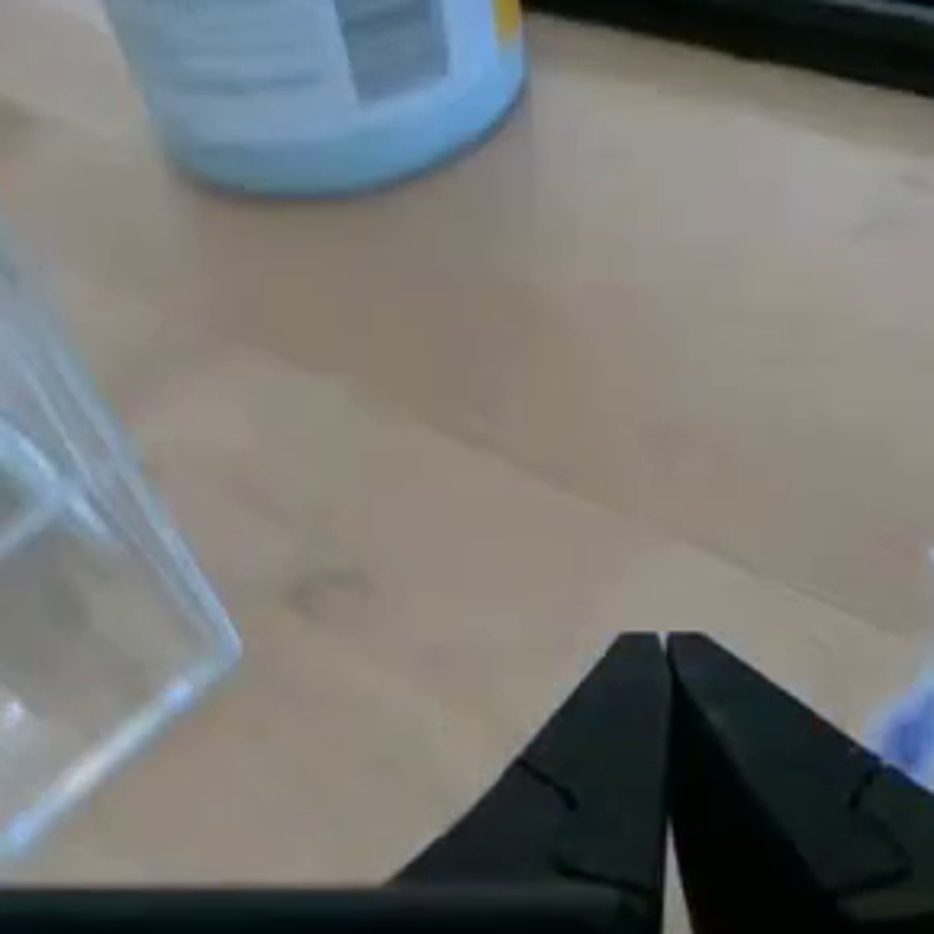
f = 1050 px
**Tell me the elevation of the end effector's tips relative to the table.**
2.1 in

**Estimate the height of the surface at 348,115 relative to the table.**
0.8 in

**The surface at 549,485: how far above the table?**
0.0 in

